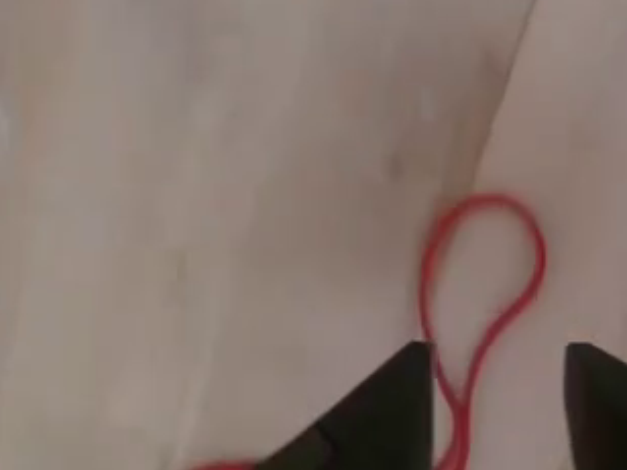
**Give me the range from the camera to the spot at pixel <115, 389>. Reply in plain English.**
The camera is separated from the spot at pixel <115, 389> by 16.9 centimeters.

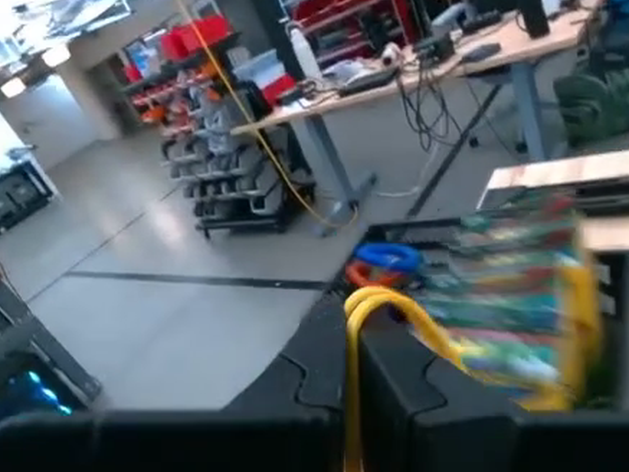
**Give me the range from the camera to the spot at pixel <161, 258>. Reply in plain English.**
The camera is separated from the spot at pixel <161, 258> by 372.1 centimeters.

